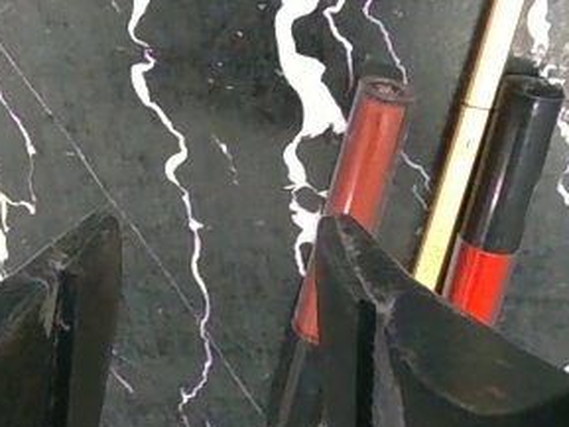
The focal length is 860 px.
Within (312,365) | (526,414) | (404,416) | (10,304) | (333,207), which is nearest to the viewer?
(526,414)

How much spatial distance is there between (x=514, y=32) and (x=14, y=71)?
0.116 metres

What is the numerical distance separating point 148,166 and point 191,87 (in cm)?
2.4

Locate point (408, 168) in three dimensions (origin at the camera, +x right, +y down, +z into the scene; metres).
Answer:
(0.029, -0.011, 0.201)

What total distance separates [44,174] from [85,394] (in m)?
0.104

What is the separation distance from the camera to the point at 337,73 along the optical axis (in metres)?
0.192

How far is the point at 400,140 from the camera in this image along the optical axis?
195 mm

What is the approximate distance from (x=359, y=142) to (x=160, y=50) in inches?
1.98

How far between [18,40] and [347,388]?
0.133 m

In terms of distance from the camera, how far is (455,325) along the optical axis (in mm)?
95

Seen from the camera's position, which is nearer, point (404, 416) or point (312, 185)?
point (404, 416)

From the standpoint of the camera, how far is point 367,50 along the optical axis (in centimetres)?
18.9

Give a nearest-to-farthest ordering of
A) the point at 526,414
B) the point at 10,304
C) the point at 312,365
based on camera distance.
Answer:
1. the point at 526,414
2. the point at 10,304
3. the point at 312,365

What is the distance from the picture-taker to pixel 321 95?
19.5 cm

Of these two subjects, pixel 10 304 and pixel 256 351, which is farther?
pixel 256 351

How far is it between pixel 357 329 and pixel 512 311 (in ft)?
0.430

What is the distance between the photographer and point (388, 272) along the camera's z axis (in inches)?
4.48

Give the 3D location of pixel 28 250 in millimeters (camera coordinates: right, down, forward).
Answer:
(-67, 9, 223)

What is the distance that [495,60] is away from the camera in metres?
0.181

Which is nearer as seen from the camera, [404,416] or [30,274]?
[404,416]

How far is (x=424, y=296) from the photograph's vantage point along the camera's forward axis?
0.105 meters

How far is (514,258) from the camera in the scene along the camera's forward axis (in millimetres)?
205

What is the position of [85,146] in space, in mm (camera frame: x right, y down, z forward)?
(-49, -17, 207)
